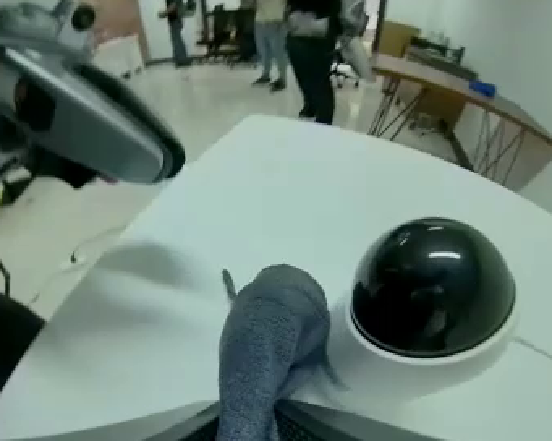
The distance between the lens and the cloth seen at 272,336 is 9 cm.
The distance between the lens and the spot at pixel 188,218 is 24 cm.
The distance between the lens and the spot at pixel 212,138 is 209 cm.
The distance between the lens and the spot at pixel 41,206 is 164 cm.
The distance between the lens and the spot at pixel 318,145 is 36 cm.
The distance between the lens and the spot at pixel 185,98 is 293 cm.
